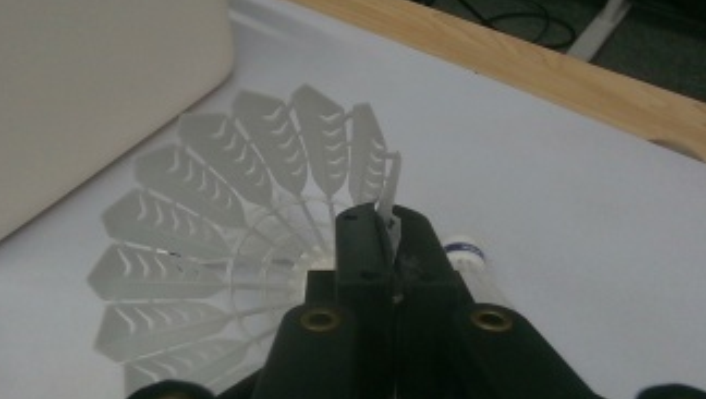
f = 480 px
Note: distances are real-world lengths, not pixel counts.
Distance from pixel (94, 101) to pixel (155, 358)? Round it. Say it as you would aloud.
Answer:
Nineteen centimetres
Using depth, how far is pixel (417, 79) from pixel (595, 232)? Round it. Say it as you would aloud.
Answer:
Seventeen centimetres
Find the real distance, not the image one, between pixel (534, 42) and pixel (184, 288). Round it. Say it as you would aloud.
Answer:
One hundred fifty-nine centimetres
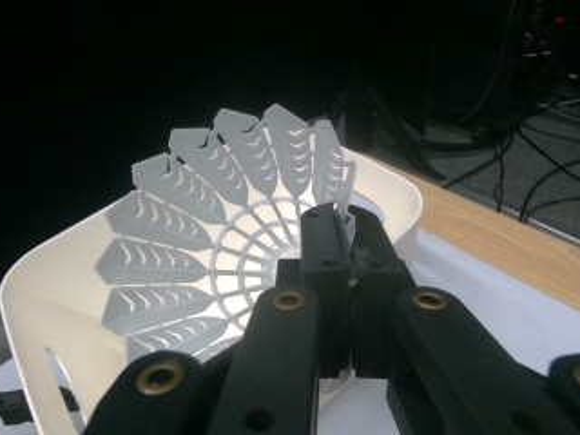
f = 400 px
Distance from pixel (548, 116) to pixel (493, 35)? Round it. Say it as you would aloud.
Answer:
Sixty-four centimetres
Using depth, how far is pixel (528, 276) from pixel (394, 149)? Round it. Say it as you would aloud.
Answer:
One hundred twenty-four centimetres
Find the real distance, not the image one, between pixel (193, 95) and pixel (537, 292). Round it. Say it as you would aloud.
Answer:
One hundred nineteen centimetres
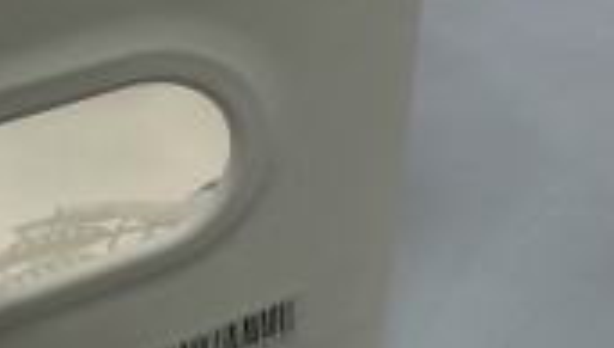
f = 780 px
Distance from pixel (579, 174) to pixel (368, 299)? Round it. Say it as you would aloud.
Answer:
Twelve centimetres
Using depth, how far is pixel (44, 48) from pixel (479, 163)? Round it. Say it as you would aloud.
Answer:
Eighteen centimetres
Find the real distance, not the image one, between pixel (479, 98) and pixel (8, 231). Round it. Say it as you would aloud.
Answer:
Seventeen centimetres
